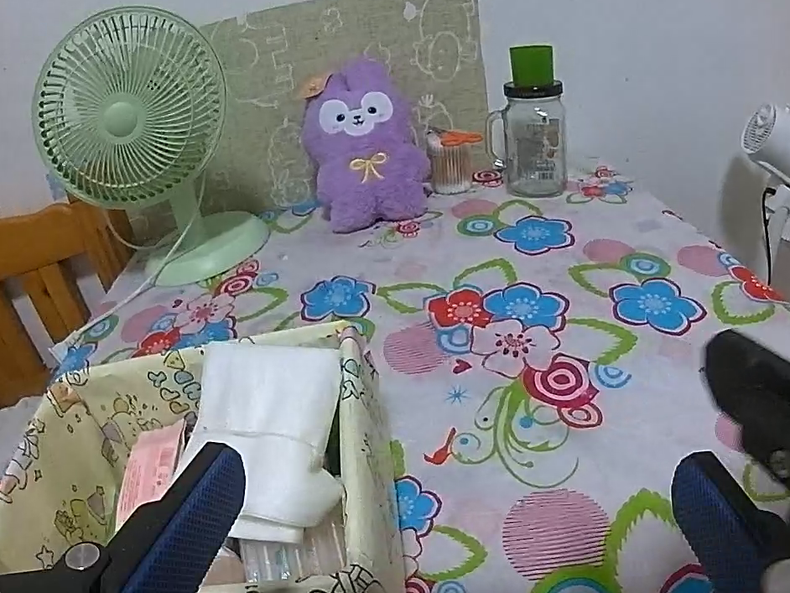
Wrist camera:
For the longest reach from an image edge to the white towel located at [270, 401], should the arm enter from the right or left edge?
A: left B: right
B
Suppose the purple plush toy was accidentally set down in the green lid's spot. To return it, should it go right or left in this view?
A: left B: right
A
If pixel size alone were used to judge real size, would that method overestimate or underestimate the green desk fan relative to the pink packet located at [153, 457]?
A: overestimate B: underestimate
B
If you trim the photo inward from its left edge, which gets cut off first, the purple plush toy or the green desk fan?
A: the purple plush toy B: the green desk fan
B
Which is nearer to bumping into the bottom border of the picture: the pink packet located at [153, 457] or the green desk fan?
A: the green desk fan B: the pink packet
B
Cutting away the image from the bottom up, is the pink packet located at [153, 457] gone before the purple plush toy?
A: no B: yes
B
